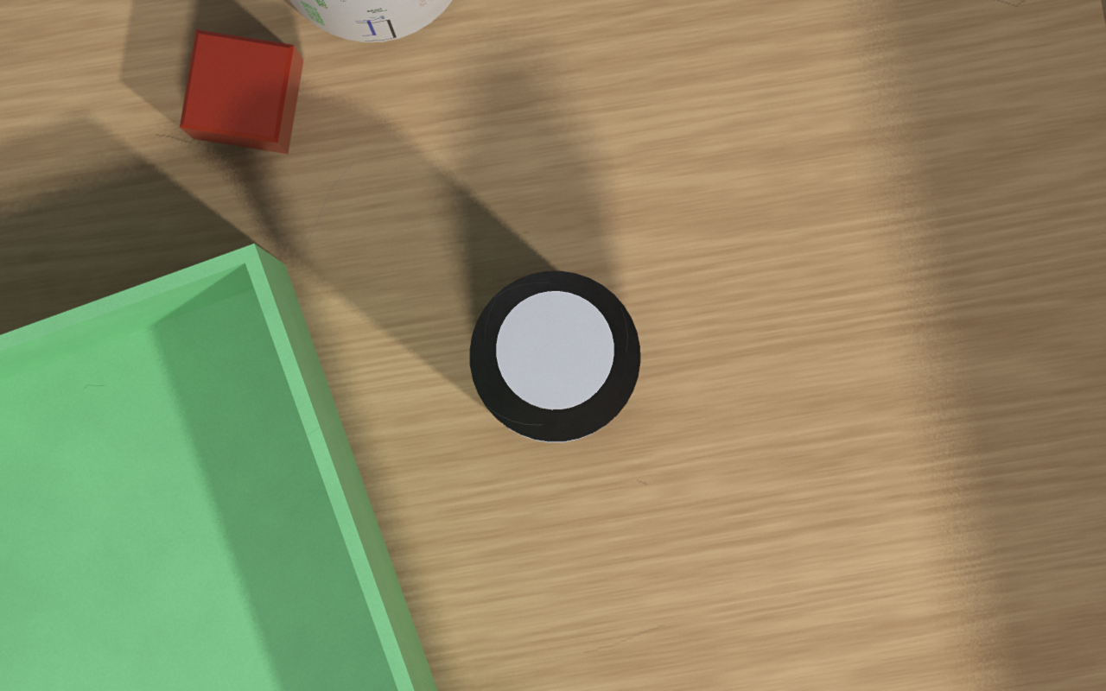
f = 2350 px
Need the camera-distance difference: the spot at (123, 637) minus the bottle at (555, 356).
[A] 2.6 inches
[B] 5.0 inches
[B]
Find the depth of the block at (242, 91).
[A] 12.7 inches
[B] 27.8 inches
[B]
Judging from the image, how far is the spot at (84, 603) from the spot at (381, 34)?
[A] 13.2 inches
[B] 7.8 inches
[B]
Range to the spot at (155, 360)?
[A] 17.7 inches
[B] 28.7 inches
[B]
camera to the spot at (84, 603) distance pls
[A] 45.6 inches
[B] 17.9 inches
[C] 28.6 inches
[C]
